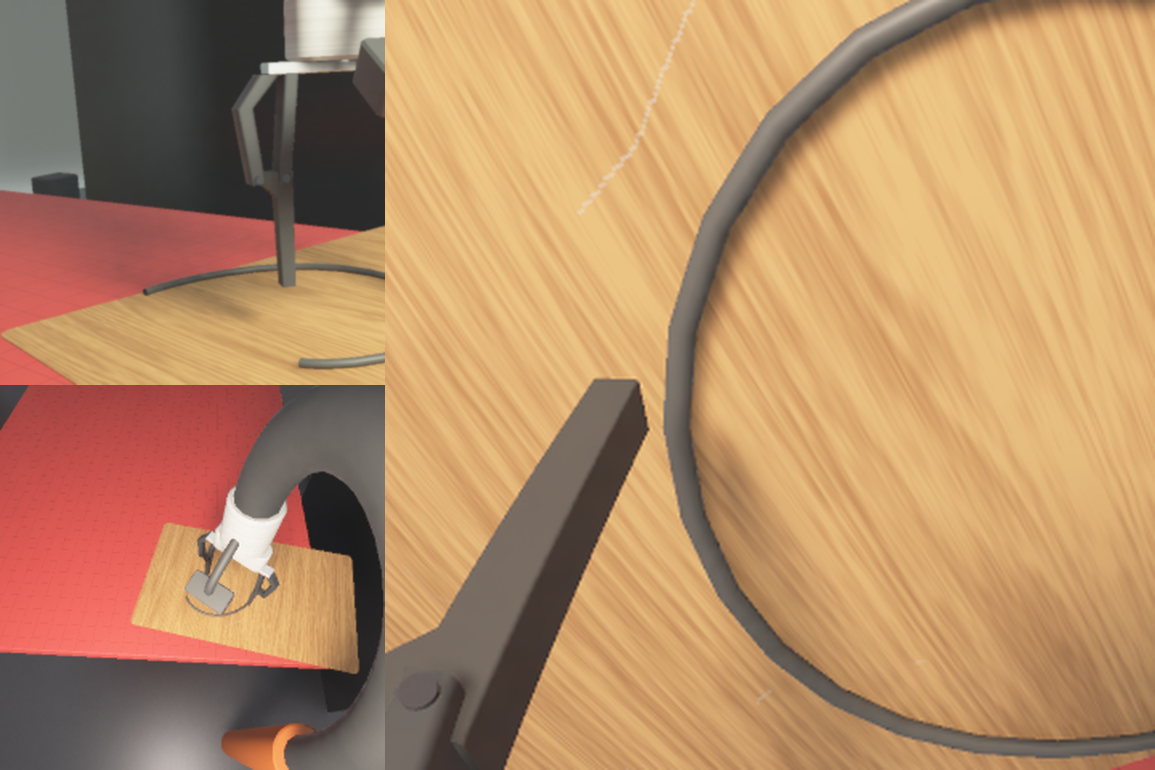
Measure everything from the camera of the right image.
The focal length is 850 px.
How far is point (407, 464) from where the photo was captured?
0.592 ft

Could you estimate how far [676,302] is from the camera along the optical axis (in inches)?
5.67

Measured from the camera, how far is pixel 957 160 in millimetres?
127

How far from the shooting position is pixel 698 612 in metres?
0.191

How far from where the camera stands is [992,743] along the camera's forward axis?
20.2cm

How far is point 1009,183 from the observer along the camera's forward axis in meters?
0.128

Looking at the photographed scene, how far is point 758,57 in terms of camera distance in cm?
12.3

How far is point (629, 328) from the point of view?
0.153 m

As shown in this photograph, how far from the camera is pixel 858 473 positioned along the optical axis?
0.535ft
